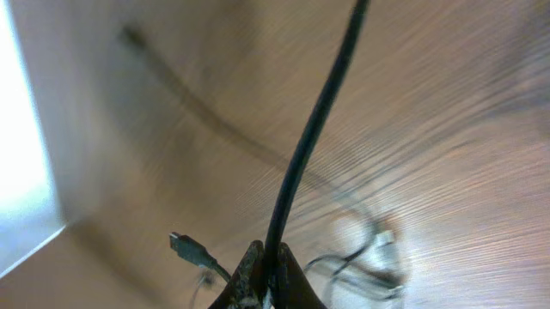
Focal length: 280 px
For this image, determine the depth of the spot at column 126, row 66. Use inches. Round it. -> Estimated at 11 in.
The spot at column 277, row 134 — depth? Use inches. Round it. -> 9 in from the camera.
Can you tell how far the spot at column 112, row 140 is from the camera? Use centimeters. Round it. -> Roughly 39 cm from the viewpoint.
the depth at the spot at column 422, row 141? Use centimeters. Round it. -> Around 18 cm.
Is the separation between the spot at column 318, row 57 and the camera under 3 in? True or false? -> false
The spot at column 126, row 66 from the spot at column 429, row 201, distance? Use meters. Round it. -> My estimate is 0.30 m.
